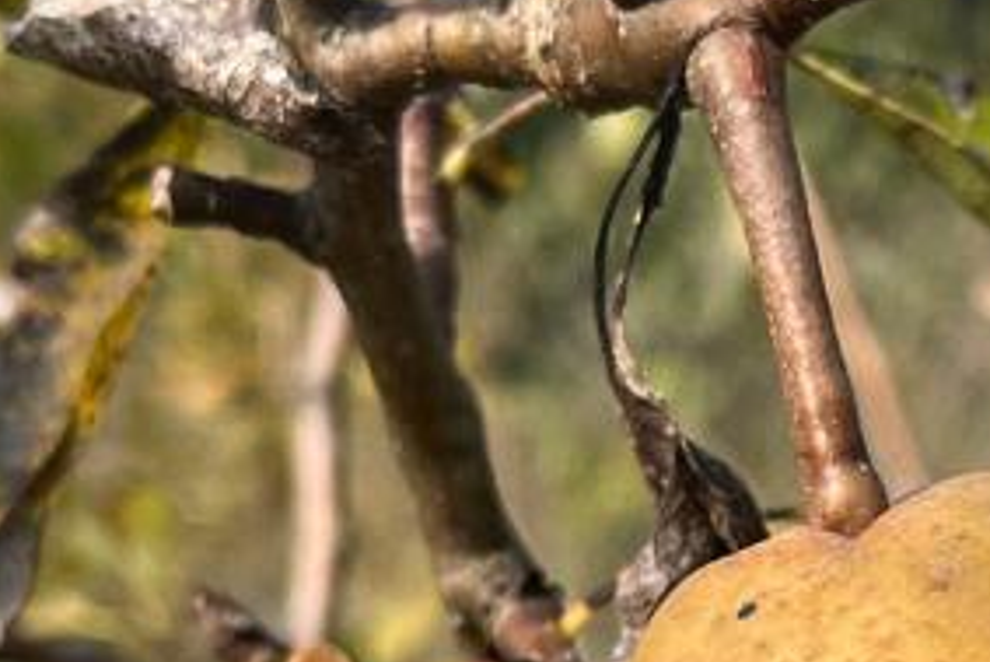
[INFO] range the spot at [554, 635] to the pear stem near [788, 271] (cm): 3.8
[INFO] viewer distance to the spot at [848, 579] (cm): 24.7
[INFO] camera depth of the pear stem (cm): 25.0
